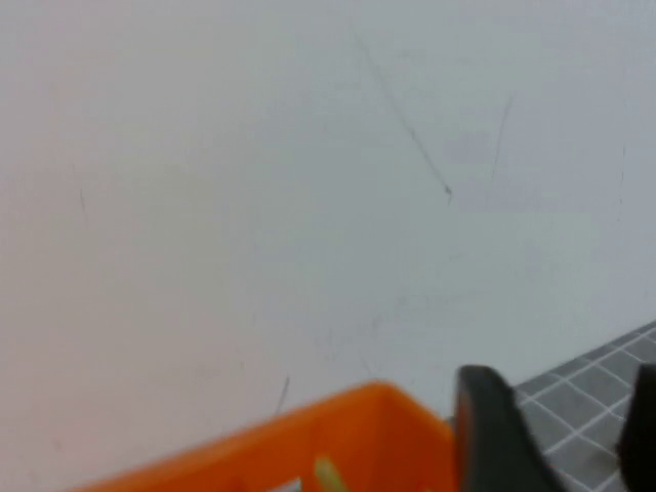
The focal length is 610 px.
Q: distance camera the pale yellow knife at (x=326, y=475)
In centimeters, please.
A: 25.8 centimeters.
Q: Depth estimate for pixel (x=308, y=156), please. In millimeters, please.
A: 325 millimeters.
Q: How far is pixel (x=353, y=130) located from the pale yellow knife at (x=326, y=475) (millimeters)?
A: 180 millimeters.
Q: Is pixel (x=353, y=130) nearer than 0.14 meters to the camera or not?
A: No.
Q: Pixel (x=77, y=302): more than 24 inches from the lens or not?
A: No.
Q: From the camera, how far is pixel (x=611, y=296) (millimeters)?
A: 589 millimeters.
